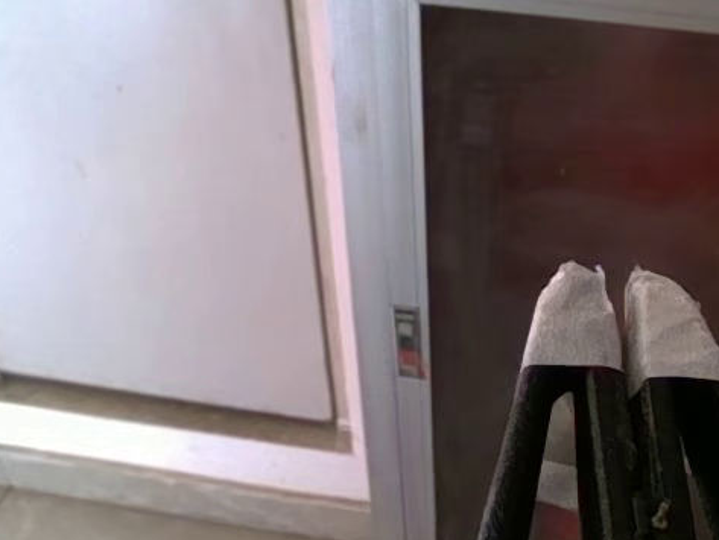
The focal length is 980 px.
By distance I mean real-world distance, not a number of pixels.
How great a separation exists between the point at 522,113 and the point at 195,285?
639mm

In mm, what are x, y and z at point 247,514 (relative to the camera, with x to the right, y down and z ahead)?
(-164, 367, 1503)

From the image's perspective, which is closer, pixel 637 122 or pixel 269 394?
pixel 637 122

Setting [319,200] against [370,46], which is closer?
[370,46]

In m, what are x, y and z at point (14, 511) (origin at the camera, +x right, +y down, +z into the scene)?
(-0.514, 0.369, 1.578)

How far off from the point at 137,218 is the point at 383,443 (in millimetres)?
435

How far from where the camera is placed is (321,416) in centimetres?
139.3

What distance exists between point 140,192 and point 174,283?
0.136 m

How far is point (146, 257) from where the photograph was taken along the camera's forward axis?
1.306 meters

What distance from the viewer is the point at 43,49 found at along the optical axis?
116.6 cm

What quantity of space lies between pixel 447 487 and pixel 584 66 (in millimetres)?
521

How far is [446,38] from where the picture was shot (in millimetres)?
768

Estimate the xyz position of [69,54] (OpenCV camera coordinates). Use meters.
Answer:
(-0.307, -0.232, 1.159)

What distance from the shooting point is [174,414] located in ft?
4.793

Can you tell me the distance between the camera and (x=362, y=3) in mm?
773

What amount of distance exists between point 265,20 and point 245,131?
138 mm

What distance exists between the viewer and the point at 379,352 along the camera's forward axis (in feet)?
3.221

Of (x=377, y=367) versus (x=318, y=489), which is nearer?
(x=377, y=367)

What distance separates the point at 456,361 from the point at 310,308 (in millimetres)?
349

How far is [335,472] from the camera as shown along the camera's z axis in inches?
55.60

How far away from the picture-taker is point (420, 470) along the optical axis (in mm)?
1068
